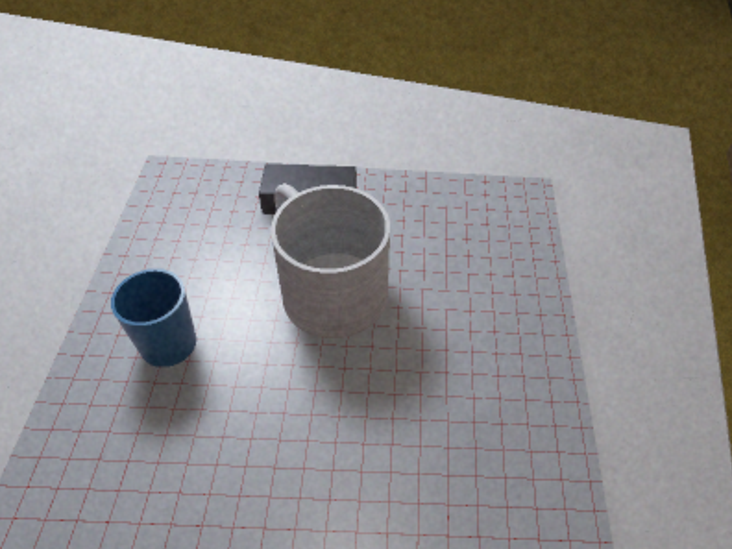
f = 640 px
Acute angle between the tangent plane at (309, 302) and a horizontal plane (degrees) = 90
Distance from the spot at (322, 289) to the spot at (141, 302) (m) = 0.13
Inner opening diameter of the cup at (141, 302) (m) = 0.04
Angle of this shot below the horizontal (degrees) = 52
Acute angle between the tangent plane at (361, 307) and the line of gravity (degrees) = 0
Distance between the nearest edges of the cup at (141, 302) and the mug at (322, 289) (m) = 0.06
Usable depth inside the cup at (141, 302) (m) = 0.05
